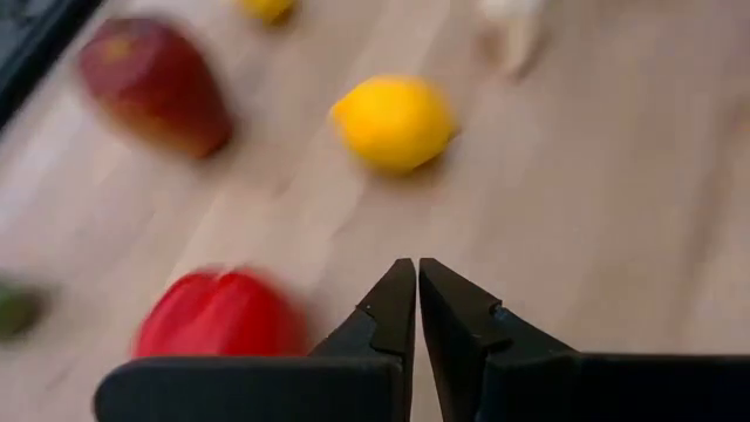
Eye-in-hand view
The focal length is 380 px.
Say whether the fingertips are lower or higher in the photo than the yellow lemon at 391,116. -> lower
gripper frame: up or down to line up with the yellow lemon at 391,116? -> up
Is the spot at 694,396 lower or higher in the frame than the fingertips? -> lower
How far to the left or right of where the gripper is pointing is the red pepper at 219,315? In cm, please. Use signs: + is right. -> -8.1
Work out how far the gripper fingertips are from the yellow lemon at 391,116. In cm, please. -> 12.7
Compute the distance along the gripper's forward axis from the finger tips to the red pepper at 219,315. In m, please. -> 0.046
